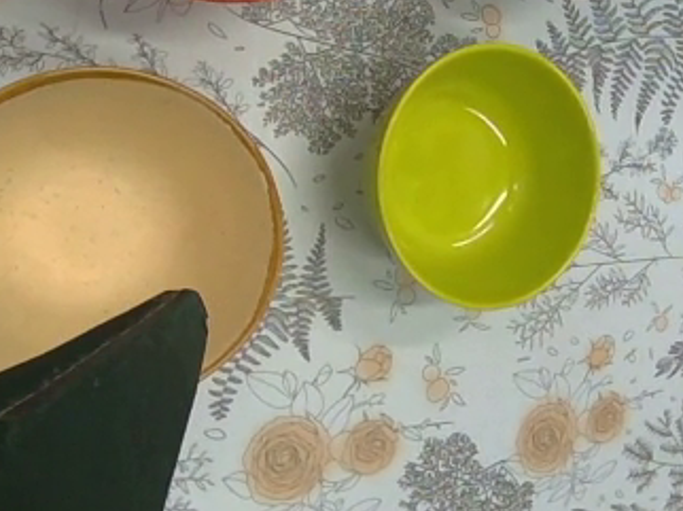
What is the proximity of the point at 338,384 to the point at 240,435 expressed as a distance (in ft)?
0.158

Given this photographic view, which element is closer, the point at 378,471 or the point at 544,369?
the point at 378,471

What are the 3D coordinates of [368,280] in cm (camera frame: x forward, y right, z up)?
(38.6, 1.3, -1.1)

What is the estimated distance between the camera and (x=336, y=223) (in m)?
0.375

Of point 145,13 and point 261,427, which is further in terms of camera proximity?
point 261,427

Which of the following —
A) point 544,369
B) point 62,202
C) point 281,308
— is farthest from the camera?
point 544,369

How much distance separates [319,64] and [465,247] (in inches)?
4.26

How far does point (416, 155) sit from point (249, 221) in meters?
0.105

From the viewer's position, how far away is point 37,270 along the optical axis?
0.316 meters

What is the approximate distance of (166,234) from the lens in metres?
0.332

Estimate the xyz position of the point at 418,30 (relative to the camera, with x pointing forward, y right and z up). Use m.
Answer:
(0.380, 0.036, 0.104)

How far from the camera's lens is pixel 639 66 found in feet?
1.430

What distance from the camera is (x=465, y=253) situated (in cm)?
38.9

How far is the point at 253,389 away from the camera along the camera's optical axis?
1.214 feet

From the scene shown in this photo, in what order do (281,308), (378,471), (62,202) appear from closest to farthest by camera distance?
(62,202)
(281,308)
(378,471)

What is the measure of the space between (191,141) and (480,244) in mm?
154

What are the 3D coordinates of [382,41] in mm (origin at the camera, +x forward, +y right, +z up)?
(373, 19, 97)

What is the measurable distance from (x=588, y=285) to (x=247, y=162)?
8.93 inches

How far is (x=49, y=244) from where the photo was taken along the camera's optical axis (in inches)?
12.55

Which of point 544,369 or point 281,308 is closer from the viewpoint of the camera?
point 281,308

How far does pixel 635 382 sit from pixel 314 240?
0.216m

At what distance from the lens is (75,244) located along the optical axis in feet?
1.058

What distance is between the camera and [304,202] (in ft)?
1.209
